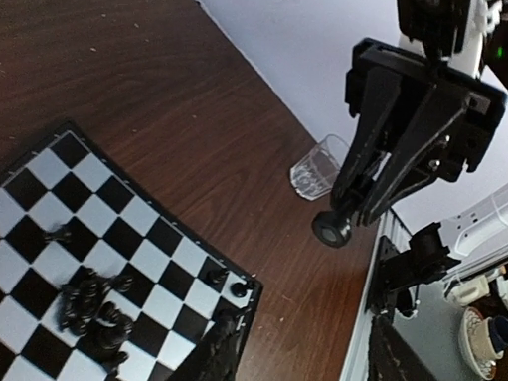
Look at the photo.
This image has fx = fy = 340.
how far left-right is the black-and-white checkered board at (65, 182) relative to the hand
Use mm. -> Compared with the fingertips, the black-and-white checkered board at (65, 182) sits off to the side by 215 millimetres to the left.
What's the camera depth reading for the black-and-white checkered board at (65, 182) in mm? -> Seen from the camera, the black-and-white checkered board at (65, 182) lies at a depth of 252 millimetres.
